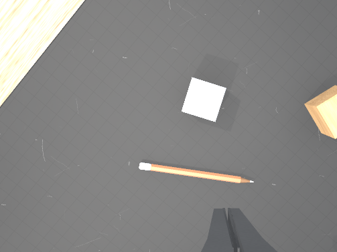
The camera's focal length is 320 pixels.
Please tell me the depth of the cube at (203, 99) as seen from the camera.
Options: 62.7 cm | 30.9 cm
30.9 cm
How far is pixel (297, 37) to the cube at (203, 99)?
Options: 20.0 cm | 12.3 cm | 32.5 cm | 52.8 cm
12.3 cm
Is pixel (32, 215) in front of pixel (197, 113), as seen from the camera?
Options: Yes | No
No
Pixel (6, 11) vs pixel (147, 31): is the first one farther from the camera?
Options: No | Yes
Yes
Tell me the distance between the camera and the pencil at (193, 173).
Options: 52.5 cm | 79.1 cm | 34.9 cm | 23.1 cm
34.9 cm
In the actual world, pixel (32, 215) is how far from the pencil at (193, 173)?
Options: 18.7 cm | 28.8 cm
18.7 cm
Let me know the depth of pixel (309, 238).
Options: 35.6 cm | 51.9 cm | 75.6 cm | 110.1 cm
35.6 cm
